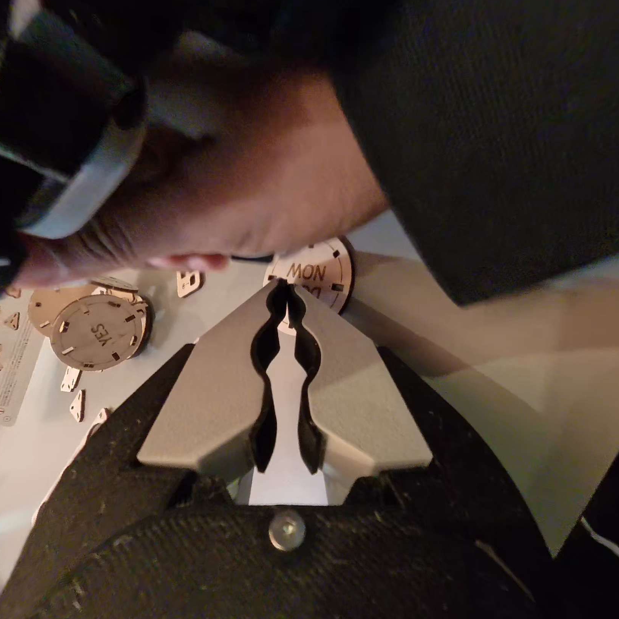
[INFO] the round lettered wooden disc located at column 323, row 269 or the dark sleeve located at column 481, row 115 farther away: the round lettered wooden disc
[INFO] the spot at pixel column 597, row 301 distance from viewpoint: 3.7 inches
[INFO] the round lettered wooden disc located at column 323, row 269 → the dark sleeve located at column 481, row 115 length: 3.6 inches
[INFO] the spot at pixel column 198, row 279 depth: 7.9 inches
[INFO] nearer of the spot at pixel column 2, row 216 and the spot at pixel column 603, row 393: the spot at pixel column 2, row 216
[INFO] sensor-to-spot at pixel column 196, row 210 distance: 3.2 inches
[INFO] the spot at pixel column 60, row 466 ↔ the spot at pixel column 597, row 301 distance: 16.1 inches
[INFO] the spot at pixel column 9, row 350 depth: 12.9 inches
